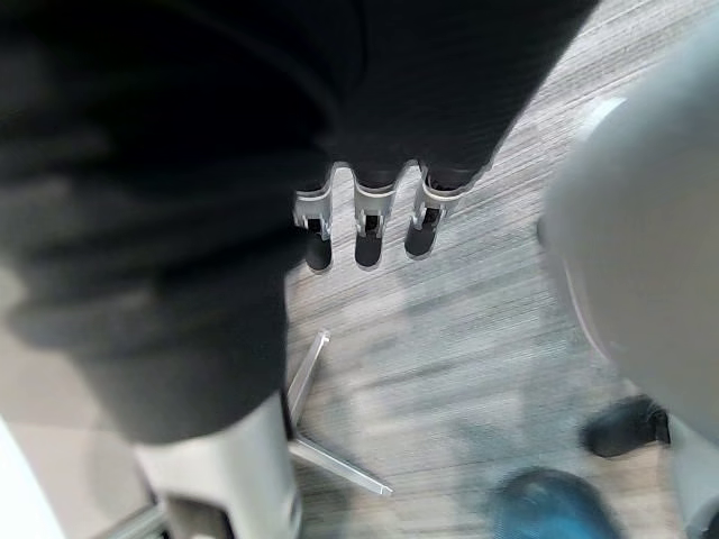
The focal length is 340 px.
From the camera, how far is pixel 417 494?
65.1 centimetres

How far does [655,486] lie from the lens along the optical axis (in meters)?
0.49

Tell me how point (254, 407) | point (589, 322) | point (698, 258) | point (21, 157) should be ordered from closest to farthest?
1. point (21, 157)
2. point (254, 407)
3. point (698, 258)
4. point (589, 322)

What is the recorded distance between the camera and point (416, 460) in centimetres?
64.6

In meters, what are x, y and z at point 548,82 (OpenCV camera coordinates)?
(0.304, -0.306, 0.519)

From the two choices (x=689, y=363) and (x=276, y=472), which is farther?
(x=689, y=363)

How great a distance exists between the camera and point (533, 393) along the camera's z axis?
554mm

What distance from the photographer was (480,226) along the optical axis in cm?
57.1

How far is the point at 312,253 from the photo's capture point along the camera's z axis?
14.0 cm

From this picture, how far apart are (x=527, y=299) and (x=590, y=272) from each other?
0.43 m

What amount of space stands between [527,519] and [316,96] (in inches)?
24.15

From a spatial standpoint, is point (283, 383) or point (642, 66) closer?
point (283, 383)

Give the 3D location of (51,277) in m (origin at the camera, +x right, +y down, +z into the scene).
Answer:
(-0.040, -0.001, 0.045)

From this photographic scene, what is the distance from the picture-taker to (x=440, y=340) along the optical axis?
612 mm

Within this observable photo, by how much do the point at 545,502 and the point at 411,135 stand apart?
1.979 ft

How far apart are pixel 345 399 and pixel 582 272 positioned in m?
0.61

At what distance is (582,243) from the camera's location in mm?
155

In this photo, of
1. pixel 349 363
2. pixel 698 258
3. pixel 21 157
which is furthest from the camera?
pixel 349 363

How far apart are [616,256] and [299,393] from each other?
2.105 feet

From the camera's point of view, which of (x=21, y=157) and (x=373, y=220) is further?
(x=373, y=220)

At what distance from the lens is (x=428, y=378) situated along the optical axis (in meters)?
0.63

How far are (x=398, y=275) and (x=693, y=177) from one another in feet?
1.72

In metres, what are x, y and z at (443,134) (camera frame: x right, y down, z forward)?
(0.019, -0.031, 0.070)
